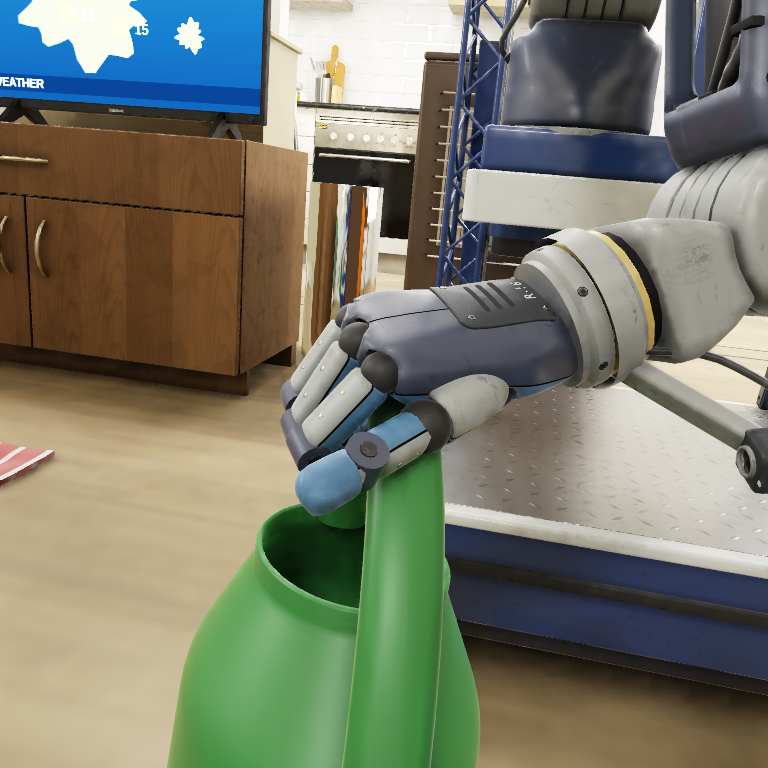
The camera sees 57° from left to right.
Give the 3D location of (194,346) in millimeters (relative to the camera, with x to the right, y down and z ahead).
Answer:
(-411, -81, 1536)

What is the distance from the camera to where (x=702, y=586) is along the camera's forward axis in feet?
2.195

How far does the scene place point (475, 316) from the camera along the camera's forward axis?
254 millimetres

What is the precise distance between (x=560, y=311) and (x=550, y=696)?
578 mm

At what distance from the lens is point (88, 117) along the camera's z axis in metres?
1.910

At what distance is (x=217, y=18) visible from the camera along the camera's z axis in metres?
1.548

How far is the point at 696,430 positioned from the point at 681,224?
85.3 centimetres

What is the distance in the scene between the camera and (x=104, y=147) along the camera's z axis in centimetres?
146.8

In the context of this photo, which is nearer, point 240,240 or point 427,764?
point 427,764

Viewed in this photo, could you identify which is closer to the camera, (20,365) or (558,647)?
(558,647)

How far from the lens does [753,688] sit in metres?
0.694

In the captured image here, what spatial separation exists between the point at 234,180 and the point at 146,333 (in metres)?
0.392

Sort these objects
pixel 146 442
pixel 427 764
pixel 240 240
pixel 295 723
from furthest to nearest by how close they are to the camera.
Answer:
pixel 240 240, pixel 146 442, pixel 295 723, pixel 427 764

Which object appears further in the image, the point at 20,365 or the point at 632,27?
the point at 20,365

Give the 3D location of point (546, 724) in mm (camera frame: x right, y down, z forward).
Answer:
(156, 327, 680)

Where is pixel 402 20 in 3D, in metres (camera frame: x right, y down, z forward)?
(0.112, -2.192, 4.272)

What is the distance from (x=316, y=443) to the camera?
0.792ft

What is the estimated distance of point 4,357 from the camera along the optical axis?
171.9cm

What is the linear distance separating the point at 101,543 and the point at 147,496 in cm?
15.0

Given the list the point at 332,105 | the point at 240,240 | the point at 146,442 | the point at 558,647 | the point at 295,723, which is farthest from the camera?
the point at 332,105

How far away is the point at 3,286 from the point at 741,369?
1678 mm

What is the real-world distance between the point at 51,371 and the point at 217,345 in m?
0.453

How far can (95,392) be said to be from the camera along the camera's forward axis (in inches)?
60.84
